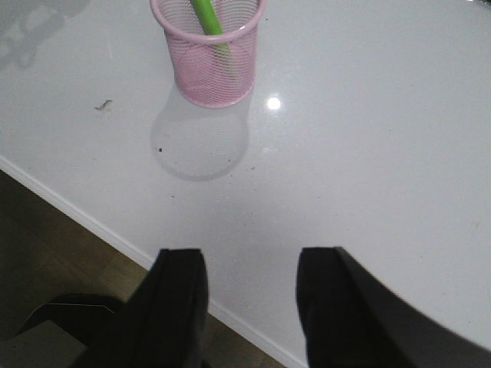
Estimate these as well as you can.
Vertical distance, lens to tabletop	13 inches
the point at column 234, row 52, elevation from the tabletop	3 inches
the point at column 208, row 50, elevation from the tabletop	3 inches
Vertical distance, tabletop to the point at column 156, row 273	9 inches
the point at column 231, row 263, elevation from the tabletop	0 inches
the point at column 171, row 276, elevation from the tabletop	9 inches
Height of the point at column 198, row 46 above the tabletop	4 inches
